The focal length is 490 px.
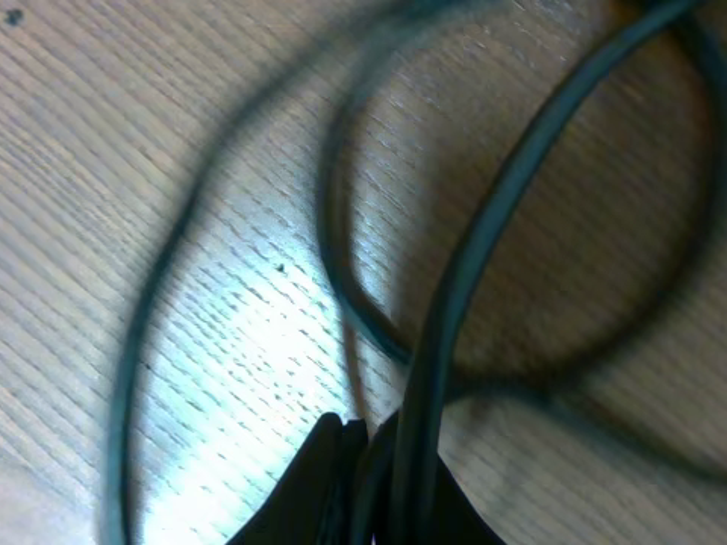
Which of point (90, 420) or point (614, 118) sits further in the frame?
point (90, 420)

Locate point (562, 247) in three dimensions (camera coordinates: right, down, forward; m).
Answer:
(0.046, -0.006, 0.112)

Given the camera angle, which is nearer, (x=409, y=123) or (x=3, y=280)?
(x=409, y=123)

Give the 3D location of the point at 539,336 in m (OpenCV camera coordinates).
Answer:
(0.042, 0.015, 0.117)

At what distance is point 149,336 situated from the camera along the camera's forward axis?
13.4 centimetres

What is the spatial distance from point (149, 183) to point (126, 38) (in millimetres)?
35

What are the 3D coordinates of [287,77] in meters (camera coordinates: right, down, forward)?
(-0.018, -0.045, 0.114)

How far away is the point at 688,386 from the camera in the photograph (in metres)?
0.11

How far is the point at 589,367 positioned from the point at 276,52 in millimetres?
105

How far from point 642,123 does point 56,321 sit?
15.6cm

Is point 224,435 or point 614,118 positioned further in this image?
point 224,435

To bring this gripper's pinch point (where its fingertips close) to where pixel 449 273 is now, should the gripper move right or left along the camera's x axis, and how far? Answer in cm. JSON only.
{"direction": "right", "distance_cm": 2.0}

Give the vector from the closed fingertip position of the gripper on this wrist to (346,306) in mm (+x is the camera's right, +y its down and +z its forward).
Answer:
(-5, -25, 28)

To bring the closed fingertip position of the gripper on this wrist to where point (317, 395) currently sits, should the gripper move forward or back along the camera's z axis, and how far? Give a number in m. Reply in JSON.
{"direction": "forward", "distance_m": 0.035}

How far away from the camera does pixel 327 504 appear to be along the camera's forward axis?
6.9 cm

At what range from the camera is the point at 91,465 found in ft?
0.48

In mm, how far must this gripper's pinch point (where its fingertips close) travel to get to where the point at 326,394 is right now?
36

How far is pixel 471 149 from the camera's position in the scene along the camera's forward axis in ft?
0.36

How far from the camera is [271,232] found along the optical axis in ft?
0.40

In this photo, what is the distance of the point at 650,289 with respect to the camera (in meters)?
0.11

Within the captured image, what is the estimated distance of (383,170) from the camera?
115mm

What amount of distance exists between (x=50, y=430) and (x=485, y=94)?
0.501ft

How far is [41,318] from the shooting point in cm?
13.8

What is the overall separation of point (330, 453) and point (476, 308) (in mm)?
55
